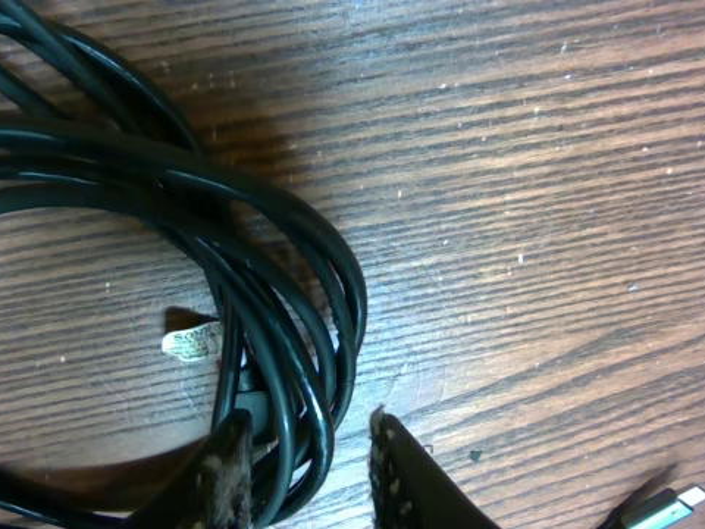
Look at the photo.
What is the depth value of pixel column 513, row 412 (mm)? Around 152 millimeters
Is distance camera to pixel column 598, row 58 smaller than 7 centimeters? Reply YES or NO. NO
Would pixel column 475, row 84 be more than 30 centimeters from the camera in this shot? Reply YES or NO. NO
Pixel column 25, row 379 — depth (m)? Around 0.115 meters
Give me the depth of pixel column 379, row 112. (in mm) Around 106 millimeters
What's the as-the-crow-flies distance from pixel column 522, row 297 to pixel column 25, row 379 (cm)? Around 13.3 centimeters
